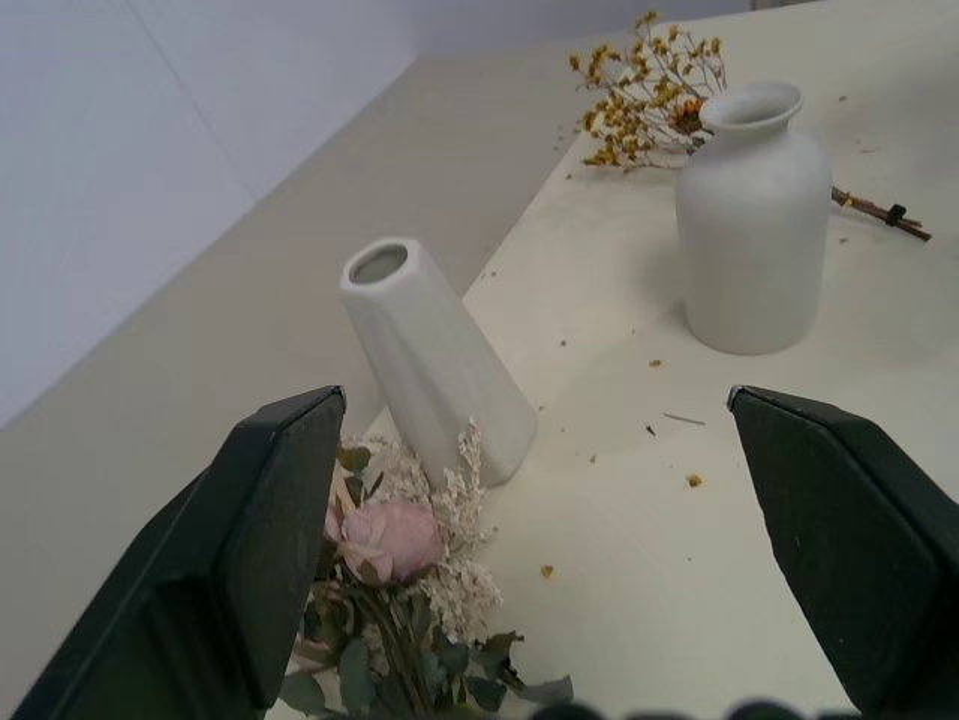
**The length of the squat vase at (754, 225) is what? Give it in centimeters. A rough figure will do.**
around 15 centimetres

**Does the squat vase at (754, 225) have a width larger than 3 centimetres?**
yes

**What's the camera's distance to the squat vase at (754, 225)? Give it in centimeters. A rough figure will do.**
around 29 centimetres

